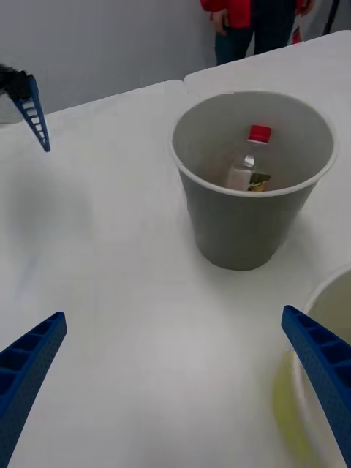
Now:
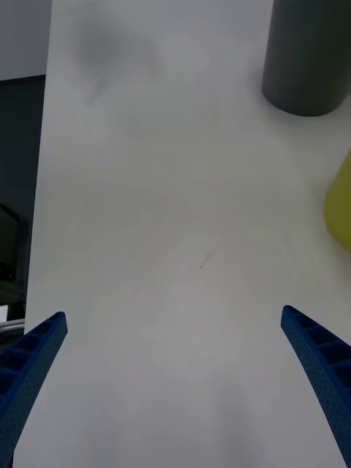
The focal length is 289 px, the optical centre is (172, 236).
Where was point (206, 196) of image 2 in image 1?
[144, 405]
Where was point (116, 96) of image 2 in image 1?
[46, 275]
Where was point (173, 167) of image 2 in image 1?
[107, 368]
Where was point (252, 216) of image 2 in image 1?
[195, 426]
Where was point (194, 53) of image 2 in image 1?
[124, 202]
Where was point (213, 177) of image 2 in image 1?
[150, 376]
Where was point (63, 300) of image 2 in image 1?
out of view
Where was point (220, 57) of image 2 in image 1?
[151, 203]
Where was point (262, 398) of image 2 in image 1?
out of view
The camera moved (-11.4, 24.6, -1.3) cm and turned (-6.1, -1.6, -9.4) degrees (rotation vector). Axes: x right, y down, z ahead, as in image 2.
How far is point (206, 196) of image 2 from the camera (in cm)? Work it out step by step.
Same point in image 1: (144, 405)
Lens distortion: small
Corrected for the turn = (144, 405) rotated by (6.1, 1.6, 9.4) degrees = (130, 360)
Disparity in y = 360 − 196 = 164 px
Pixels from centre = 360 − 236 = 124 px
Depth = (focal length × move down − pixels from centre × move ahead) / disparity = (289 × 24.6 − 124 × (-1.3)) / 164 = (7109.4 − (-161.2)) / 164 = 7270.6 / 164 = 44.3 cm
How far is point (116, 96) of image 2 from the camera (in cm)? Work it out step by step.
Same point in image 1: (46, 275)
Lens distortion: small
Corrected for the turn = (46, 275) rotated by (6.1, 1.6, 9.4) degrees = (54, 224)
Disparity in y = 224 − 96 = 128 px
Pixels from centre = 224 − 236 = -12 px
Depth = (focal length × move down − pixels from centre × move ahead) / disparity = (289 × 24.6 − (-12) × (-1.3)) / 128 = (7109.4 − 15.6) / 128 = 7093.8 / 128 = 55.4 cm
